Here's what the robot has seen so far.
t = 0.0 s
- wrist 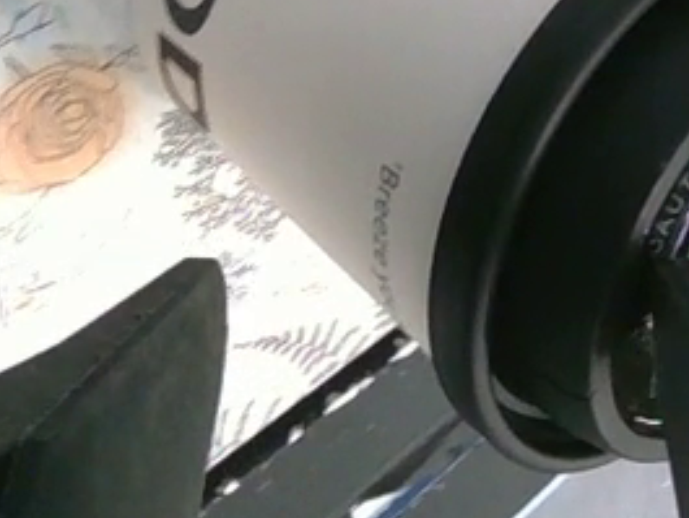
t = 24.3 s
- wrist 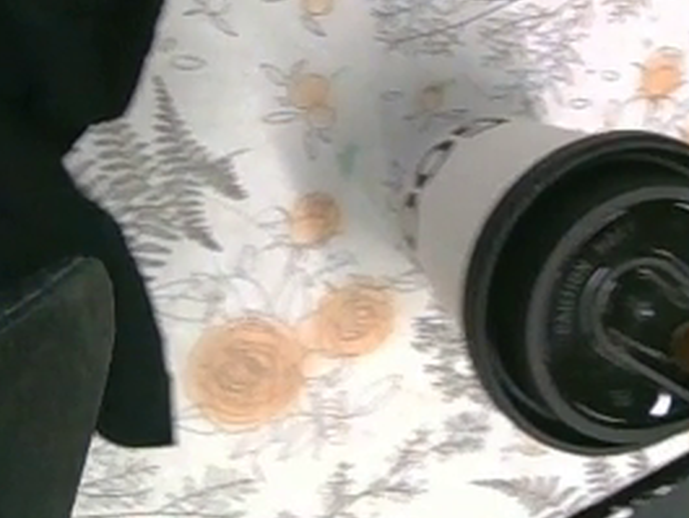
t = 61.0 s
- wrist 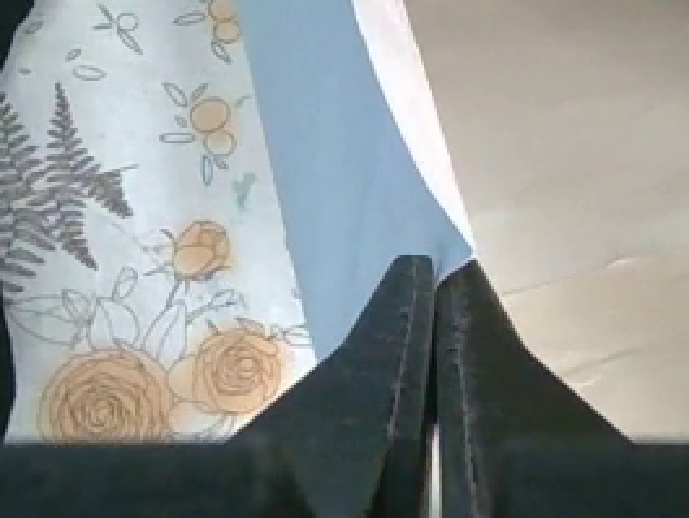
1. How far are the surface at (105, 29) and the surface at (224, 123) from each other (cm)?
5.0
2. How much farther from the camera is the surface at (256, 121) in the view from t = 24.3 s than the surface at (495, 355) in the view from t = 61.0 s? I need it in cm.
26.6
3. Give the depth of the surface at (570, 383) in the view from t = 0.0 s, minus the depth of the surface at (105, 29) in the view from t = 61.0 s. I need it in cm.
-22.9
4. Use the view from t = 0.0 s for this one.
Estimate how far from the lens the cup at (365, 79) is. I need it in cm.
15.6
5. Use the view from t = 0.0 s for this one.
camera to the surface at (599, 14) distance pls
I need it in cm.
13.2
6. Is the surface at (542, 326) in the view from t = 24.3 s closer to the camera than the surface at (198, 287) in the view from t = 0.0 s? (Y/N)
N.
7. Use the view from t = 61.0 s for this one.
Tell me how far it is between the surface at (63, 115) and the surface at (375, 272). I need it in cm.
22.8
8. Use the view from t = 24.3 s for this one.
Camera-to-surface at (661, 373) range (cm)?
29.5
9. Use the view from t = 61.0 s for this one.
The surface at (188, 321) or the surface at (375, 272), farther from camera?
surface at (188, 321)
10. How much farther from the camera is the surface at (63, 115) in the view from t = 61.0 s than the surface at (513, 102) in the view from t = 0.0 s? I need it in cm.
23.3
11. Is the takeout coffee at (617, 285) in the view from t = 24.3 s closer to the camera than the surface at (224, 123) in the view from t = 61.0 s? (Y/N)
Y.
